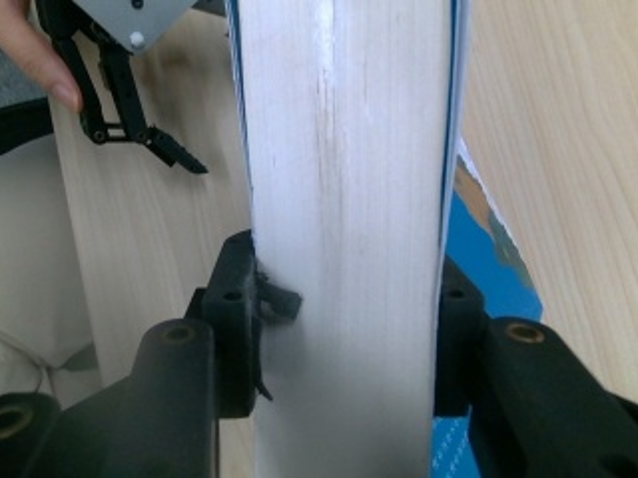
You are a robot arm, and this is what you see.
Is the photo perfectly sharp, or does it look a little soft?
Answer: It looks a little soft, without much crisp fine detail.
Depth estimate for the page block near column 345, row 150, please. Answer in centimeters. Number only.
Answer: 7.4
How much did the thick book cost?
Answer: The photo doesn't show what the book cost, so I can't tell.
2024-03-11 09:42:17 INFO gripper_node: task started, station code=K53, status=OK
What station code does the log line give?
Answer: The station code in the log line is K53.
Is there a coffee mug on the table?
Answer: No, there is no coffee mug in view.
Estimate the distance from the camera to point column 637, row 96. Answer in centimeters. Number only.
Answer: 32.1
